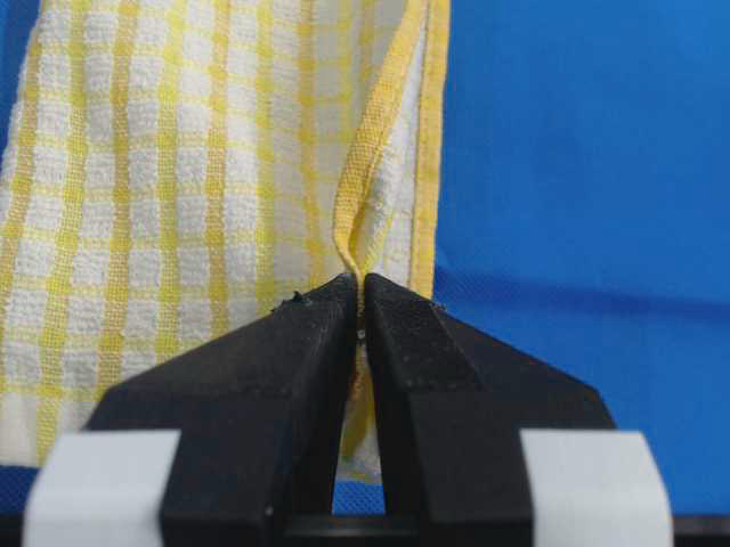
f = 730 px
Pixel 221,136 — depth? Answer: 8.0 inches
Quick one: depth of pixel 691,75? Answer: 10.9 inches
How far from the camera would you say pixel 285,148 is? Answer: 8.4 inches
